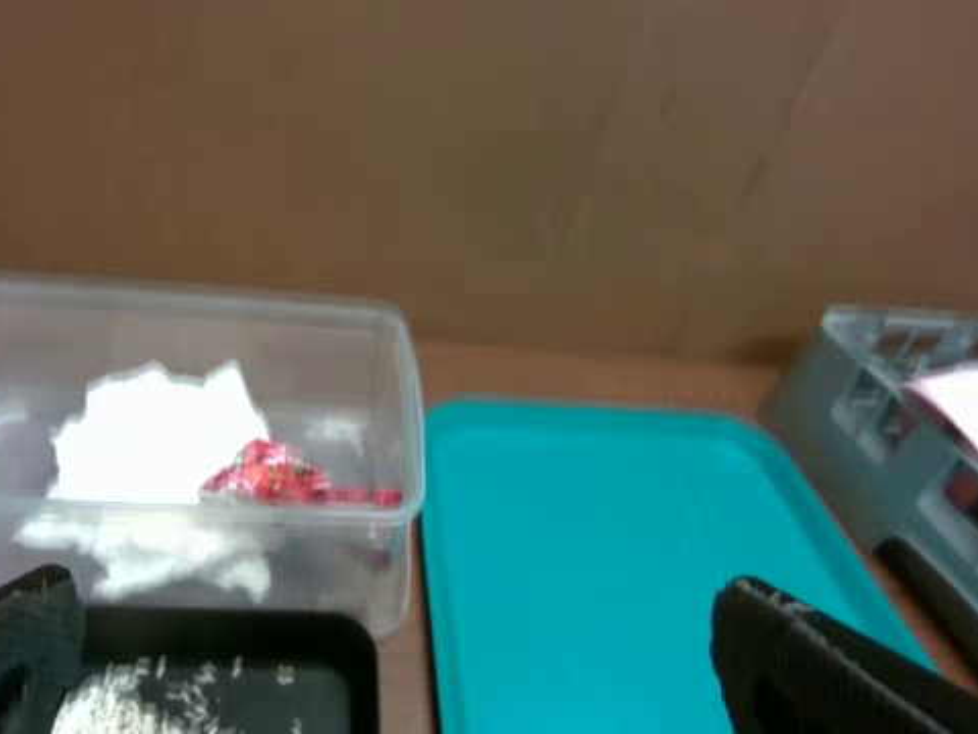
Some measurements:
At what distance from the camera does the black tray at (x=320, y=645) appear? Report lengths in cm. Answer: 35.3
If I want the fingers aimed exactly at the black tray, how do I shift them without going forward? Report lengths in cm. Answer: left by 4.2 and down by 21.5
